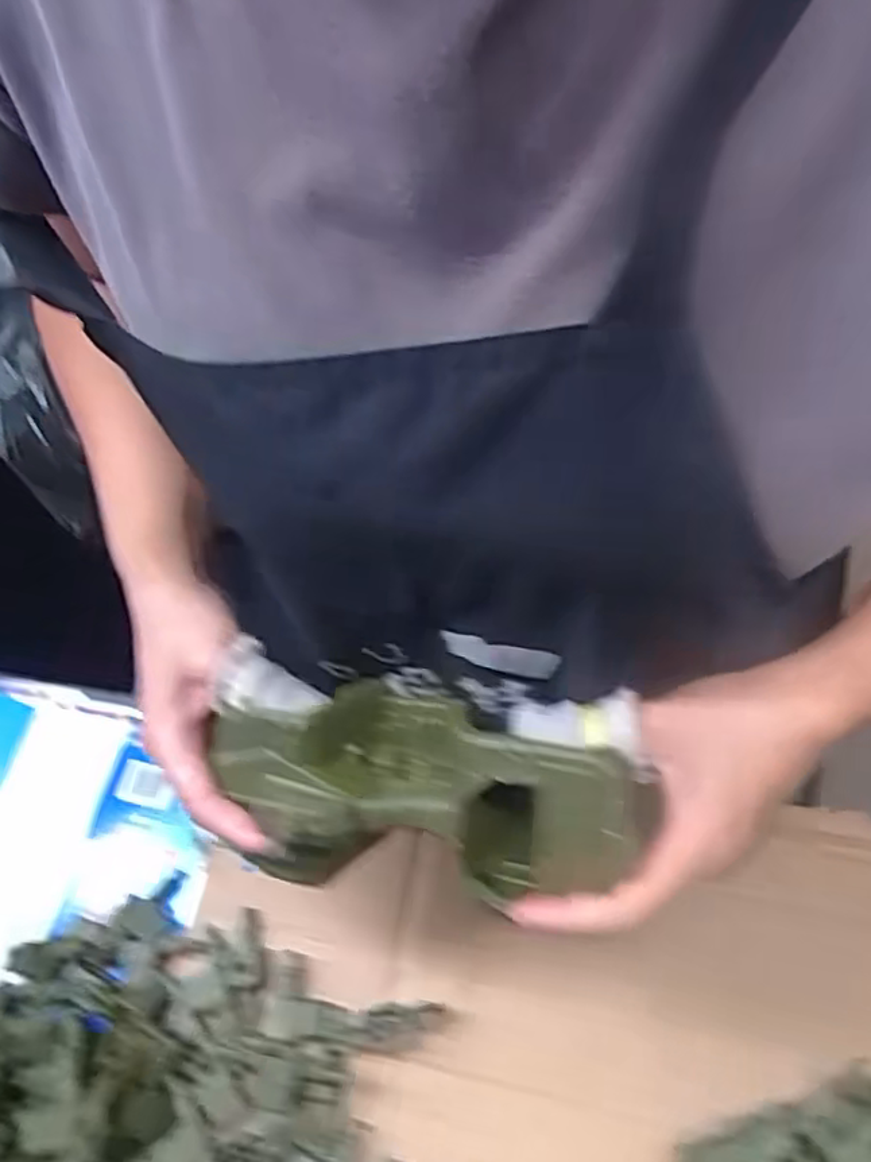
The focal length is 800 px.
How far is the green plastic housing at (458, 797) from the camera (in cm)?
31.5
